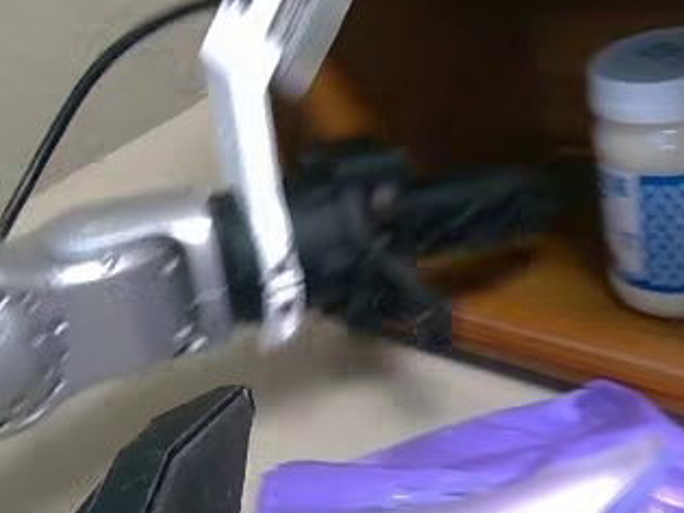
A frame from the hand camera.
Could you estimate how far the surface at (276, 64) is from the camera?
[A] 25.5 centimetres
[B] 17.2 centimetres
[A] 25.5 centimetres
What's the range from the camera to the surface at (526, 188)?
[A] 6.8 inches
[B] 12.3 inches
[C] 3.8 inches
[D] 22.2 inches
[B] 12.3 inches
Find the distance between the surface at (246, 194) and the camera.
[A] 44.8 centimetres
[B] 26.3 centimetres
[B] 26.3 centimetres
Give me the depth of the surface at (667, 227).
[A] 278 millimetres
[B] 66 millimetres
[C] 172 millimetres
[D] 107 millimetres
[A] 278 millimetres
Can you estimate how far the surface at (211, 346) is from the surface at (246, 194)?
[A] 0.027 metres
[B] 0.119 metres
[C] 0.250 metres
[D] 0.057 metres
[D] 0.057 metres
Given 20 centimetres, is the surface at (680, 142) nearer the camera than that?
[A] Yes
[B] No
[B] No
